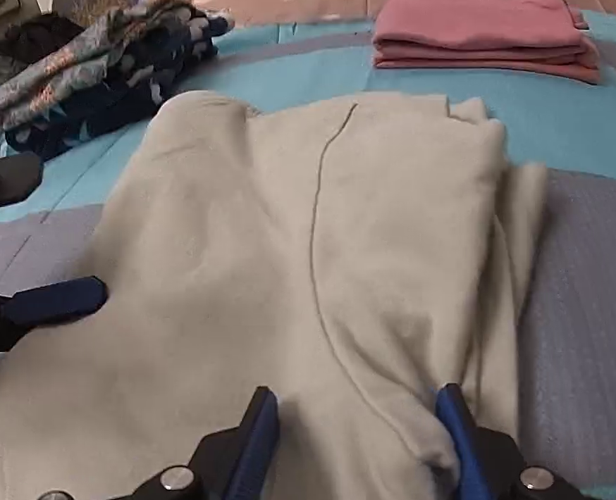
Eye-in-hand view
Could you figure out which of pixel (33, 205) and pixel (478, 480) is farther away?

pixel (33, 205)

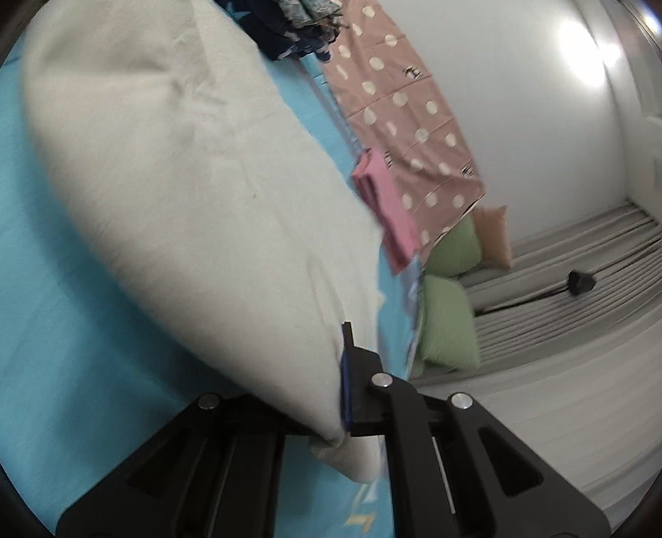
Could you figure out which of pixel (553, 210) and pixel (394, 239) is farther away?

pixel (553, 210)

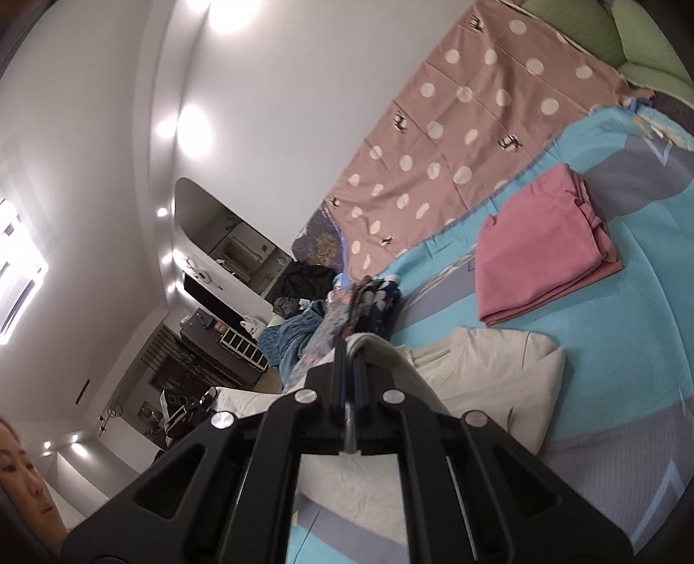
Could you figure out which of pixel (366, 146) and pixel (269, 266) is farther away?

pixel (269, 266)

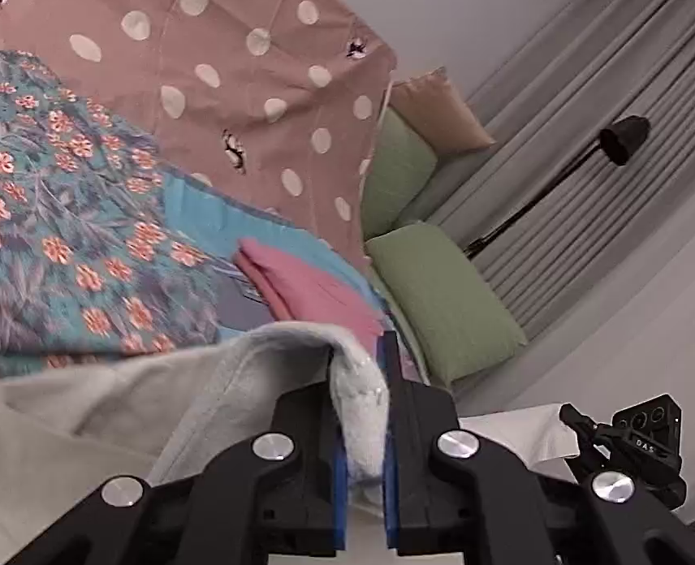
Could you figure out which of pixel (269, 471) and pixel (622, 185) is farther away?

pixel (622, 185)

